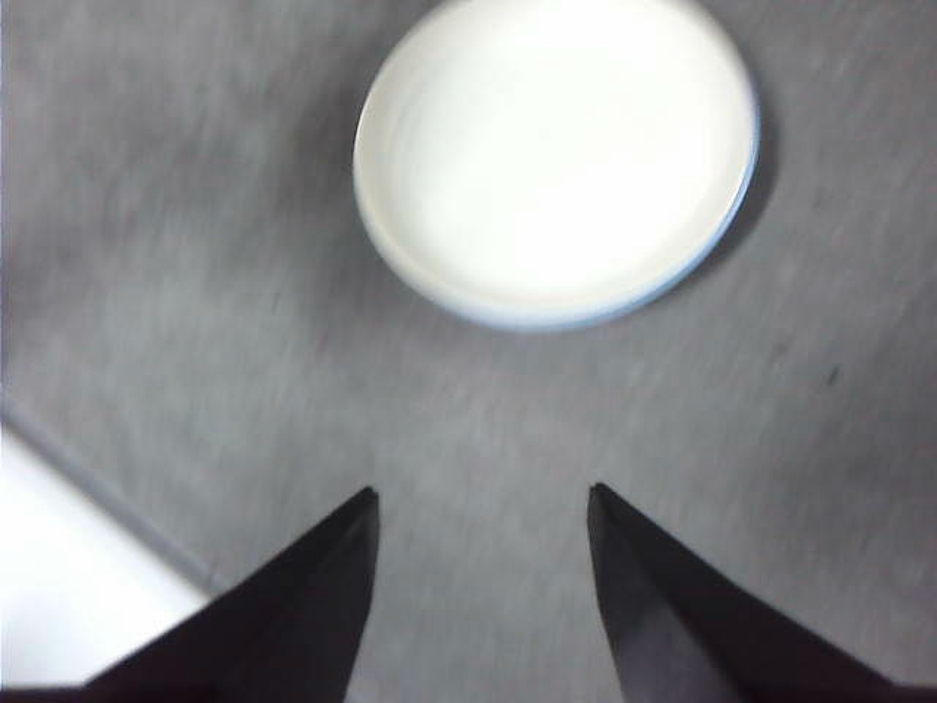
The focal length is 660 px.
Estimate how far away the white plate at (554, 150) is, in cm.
34.8
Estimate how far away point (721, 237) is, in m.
0.328
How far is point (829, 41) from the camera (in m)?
0.342
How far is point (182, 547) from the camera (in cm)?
36.9
